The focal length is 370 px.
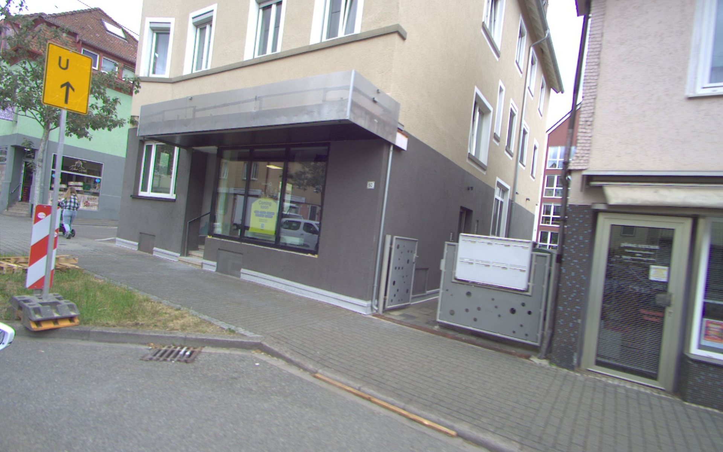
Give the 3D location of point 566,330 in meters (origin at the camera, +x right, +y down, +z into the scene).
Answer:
(2.68, 1.20, 4.88)

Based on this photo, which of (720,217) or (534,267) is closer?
(720,217)

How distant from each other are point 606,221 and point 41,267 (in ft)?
23.6

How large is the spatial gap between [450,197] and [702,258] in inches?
210

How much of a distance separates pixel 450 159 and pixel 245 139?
475 cm

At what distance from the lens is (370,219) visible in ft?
21.6

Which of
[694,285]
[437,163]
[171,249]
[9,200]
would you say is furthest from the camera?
[9,200]

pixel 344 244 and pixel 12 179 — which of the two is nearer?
pixel 344 244

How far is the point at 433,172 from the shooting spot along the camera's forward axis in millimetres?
8306

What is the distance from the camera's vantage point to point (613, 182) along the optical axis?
176 inches

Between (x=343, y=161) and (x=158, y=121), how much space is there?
4.61 meters

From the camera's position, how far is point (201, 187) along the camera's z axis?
1013 centimetres

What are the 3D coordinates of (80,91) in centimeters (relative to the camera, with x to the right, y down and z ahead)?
(-317, -156, 416)

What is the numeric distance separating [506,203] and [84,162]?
25.0m

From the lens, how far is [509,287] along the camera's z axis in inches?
220

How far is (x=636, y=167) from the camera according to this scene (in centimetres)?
450

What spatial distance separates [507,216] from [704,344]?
10395 mm

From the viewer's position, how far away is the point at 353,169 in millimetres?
6838

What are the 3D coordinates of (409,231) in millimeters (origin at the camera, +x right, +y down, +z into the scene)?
(941, -89, 7597)

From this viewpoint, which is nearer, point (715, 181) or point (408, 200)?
point (715, 181)

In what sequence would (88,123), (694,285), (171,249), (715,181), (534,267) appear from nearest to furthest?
1. (715,181)
2. (694,285)
3. (534,267)
4. (88,123)
5. (171,249)

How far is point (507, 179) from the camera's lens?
13792 mm

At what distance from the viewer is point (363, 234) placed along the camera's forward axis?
21.8 feet
